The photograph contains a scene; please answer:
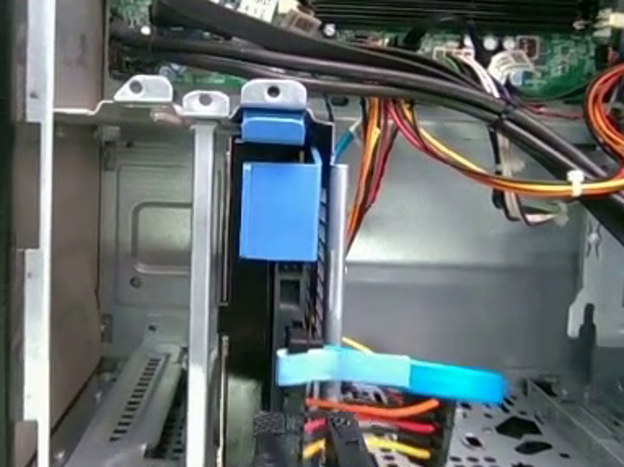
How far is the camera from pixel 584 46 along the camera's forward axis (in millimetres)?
316

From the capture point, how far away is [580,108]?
0.32 meters

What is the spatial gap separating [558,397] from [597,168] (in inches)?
5.85

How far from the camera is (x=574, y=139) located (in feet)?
1.04

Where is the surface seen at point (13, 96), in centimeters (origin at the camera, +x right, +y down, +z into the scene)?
(-7.1, -3.3, 14.8)

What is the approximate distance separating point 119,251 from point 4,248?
0.567 feet

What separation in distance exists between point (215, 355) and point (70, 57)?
0.13 m

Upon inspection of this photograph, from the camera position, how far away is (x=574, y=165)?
0.800ft

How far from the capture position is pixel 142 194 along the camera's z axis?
0.32m

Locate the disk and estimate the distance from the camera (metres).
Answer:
(279, 210), 0.171 metres

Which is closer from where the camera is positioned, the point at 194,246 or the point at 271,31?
the point at 194,246

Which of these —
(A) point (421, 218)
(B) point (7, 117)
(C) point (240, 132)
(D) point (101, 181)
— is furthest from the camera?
(A) point (421, 218)

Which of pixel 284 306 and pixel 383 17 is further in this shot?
pixel 383 17

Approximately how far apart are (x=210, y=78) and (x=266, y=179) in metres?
0.15

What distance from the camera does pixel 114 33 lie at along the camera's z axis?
11.07 inches

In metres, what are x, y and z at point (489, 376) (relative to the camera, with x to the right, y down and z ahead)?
(0.048, 0.038, 0.181)

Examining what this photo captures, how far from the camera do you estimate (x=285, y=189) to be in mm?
171

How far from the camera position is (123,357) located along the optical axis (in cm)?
32.6

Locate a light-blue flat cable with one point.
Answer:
[388,375]
